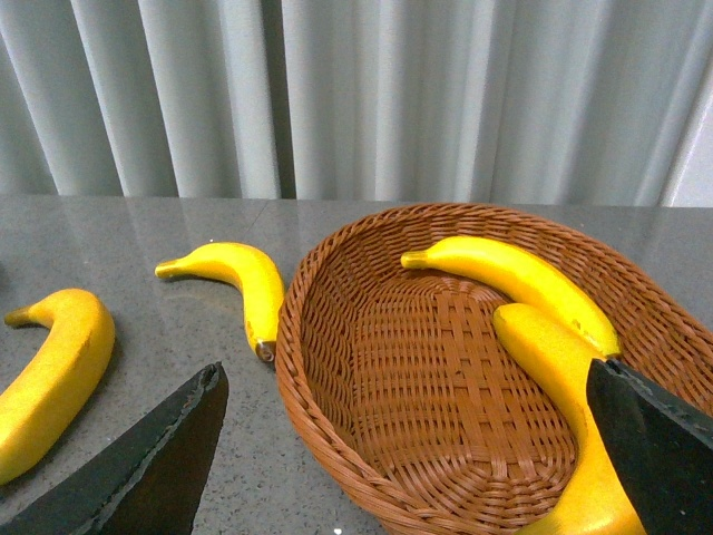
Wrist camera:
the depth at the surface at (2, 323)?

Approx. 0.380 metres.

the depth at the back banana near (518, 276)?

Approx. 0.364 metres.

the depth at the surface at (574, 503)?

Approx. 0.192 metres.

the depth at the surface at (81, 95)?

Approx. 0.606 metres.

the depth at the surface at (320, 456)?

Approx. 0.186 metres.

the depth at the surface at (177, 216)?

Approx. 0.582 metres.

